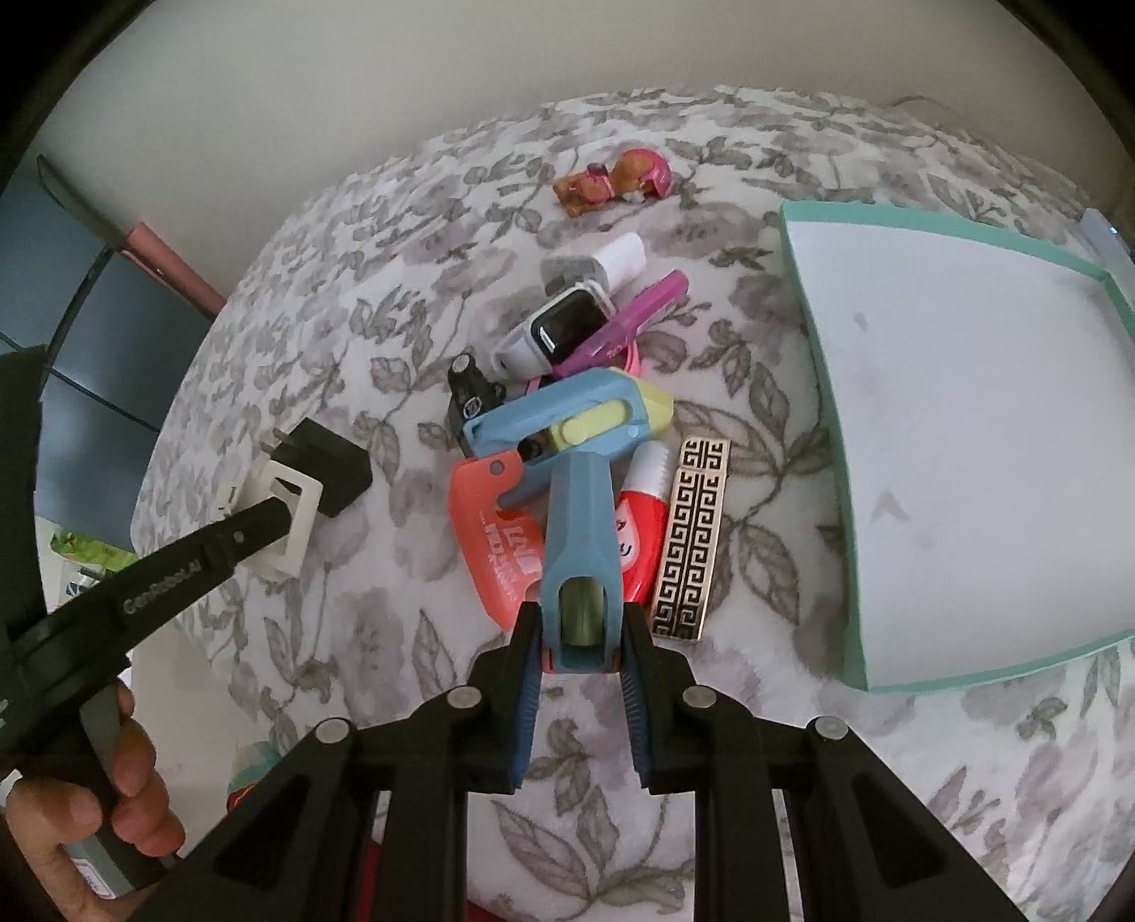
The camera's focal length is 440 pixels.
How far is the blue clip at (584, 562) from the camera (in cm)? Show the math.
Actual size ≈ 1.7 cm
Opposite edges: (545, 562), (619, 562)
Apparent size = 619 - 545 = 74 px
Distance from the camera = focal length * actual size / apparent size = 440 * 1.7 / 74 = 10.1 cm
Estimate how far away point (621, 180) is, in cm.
22.9
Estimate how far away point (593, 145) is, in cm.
29.4
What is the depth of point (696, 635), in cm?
14.6
